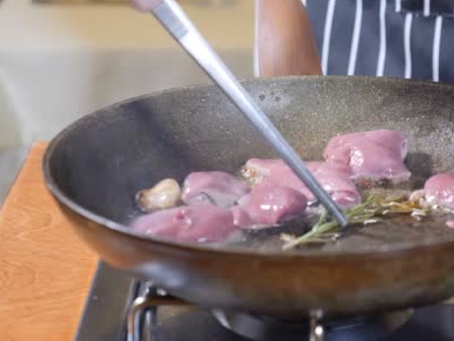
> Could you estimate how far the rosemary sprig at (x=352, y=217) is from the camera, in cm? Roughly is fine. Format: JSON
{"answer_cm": 69}
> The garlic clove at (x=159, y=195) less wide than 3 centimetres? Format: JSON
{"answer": true}
